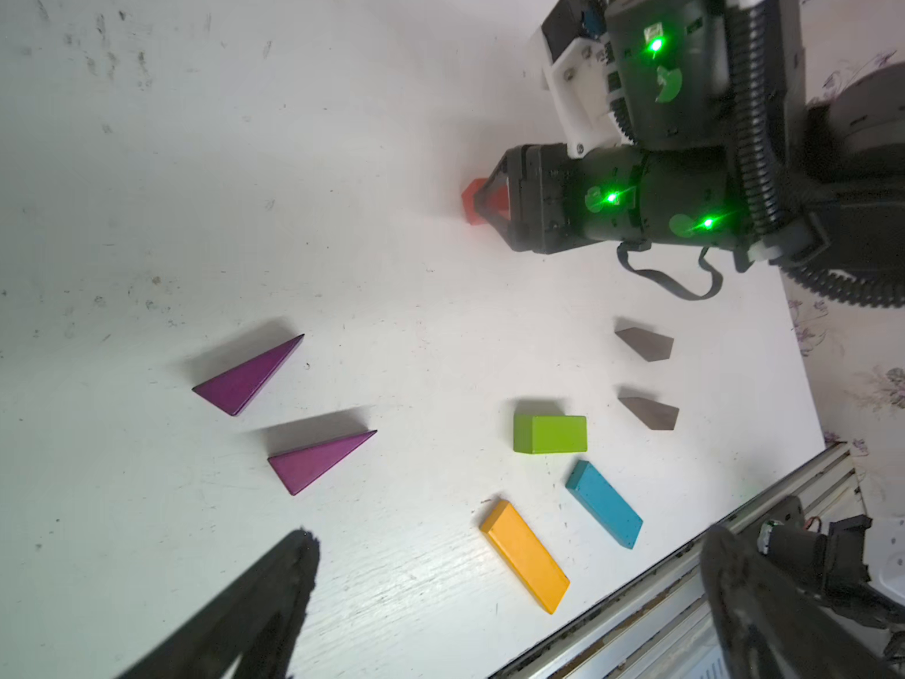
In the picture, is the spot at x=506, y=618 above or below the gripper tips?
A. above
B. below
B
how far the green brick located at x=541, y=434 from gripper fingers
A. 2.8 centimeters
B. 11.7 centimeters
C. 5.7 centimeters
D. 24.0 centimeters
D
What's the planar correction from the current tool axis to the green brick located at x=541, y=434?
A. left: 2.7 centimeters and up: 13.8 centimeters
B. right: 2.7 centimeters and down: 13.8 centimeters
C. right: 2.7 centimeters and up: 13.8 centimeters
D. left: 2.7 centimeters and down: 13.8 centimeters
B
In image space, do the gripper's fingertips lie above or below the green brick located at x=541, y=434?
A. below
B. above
A
